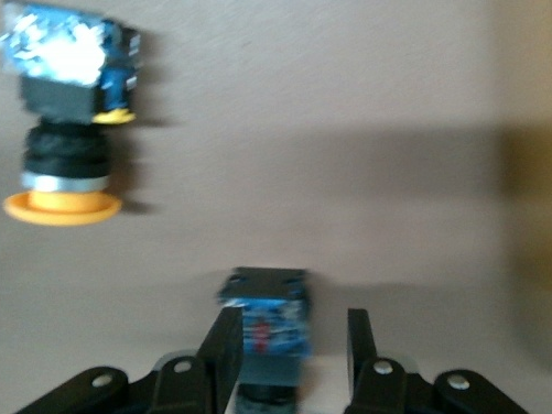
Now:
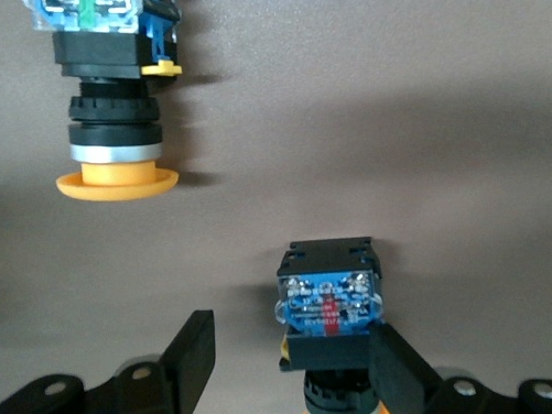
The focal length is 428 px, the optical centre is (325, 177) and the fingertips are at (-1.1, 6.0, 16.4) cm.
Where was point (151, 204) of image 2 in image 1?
[91, 228]
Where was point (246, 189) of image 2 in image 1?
[182, 220]
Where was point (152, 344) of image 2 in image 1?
[81, 350]
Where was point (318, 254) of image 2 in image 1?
[257, 281]
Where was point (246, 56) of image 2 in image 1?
[194, 107]
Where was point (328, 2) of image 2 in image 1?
[270, 68]
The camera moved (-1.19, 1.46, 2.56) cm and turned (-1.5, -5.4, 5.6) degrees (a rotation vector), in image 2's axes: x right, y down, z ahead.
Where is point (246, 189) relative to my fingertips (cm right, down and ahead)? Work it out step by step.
Same point in image 1: (182, 220)
Lens distortion: small
With the camera's turn undone = (182, 220) rotated by (1.5, 5.4, -5.6) degrees = (230, 219)
Parallax in y = 219 - 189 = 30 px
Pixels from centre = 219 - 177 = 42 px
Depth = (focal length * move down - pixels from centre * move ahead) / parallax = (428 * 1.46 - 42 * 2.56) / 30 = (624.88 - 107.52) / 30 = 517.36 / 30 = 17.2 cm
Right of the camera = (x - centre x) * depth / focal length = (246 - 325) * 17.2 / 428 = -3.2 cm
Down from the camera = (y - centre y) * depth / focal length = (189 - 177) * 17.2 / 428 = 0.5 cm
Offset = (right, down, depth) - fingertips = (-3.2, 0.5, 17.2) - (-1.1, 6.0, 16.4) = (-2.1, -5.5, 0.8) cm
Would the fingertips close on that exact spot? no
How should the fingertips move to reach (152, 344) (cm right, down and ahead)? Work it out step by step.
Same point in image 1: (81, 350)
Lens distortion: small
With the camera's turn undone = (81, 350) rotated by (1.5, 5.4, -5.6) degrees = (150, 349)
Parallax in y = 349 - 344 = 5 px, too small to triangulate
Depth by eye ~ 19.1 cm
Right of the camera = (x - centre x) * depth / focal length = (152 - 325) * 19.1 / 428 = -7.7 cm
Down from the camera = (y - centre y) * depth / focal length = (344 - 177) * 19.1 / 428 = 7.5 cm
Offset = (right, down, depth) - fingertips = (-7.7, 7.5, 19.1) - (-1.1, 6.0, 16.4) = (-6.6, 1.5, 2.7) cm
Would the fingertips close on that exact spot? no
